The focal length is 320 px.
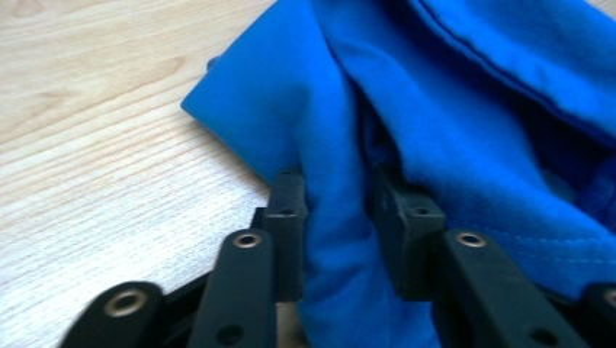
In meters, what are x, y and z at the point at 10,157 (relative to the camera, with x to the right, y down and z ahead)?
(-0.100, -0.006, 0.105)

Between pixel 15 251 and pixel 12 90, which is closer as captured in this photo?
pixel 15 251

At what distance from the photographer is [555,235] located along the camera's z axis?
76 mm

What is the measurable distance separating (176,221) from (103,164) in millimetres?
34

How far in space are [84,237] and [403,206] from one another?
0.095m

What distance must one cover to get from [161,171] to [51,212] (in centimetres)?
3.4

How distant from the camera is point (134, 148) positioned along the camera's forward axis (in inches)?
4.52

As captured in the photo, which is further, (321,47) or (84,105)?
(84,105)

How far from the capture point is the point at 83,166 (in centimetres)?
10.8

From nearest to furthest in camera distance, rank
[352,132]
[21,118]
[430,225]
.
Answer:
[430,225]
[352,132]
[21,118]

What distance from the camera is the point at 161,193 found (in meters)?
0.108

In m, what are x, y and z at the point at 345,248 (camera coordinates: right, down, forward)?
(0.010, 0.021, 0.087)

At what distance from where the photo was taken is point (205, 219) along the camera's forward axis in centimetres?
10.6

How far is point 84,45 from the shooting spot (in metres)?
0.136

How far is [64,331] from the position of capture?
84 mm

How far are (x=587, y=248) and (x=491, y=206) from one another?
0.022 meters

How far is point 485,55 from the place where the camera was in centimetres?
9.0

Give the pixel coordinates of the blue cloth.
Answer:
[451, 109]
